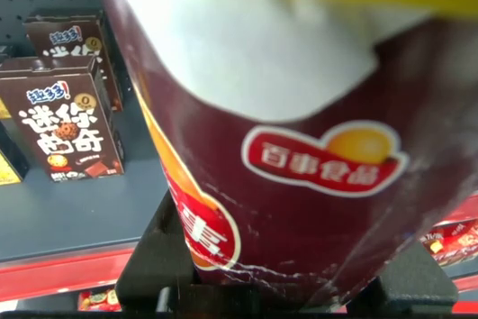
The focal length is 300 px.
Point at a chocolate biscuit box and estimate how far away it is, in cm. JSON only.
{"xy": [49, 89], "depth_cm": 29.2}
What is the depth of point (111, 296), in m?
0.575
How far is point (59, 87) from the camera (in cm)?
29.2
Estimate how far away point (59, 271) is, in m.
0.310
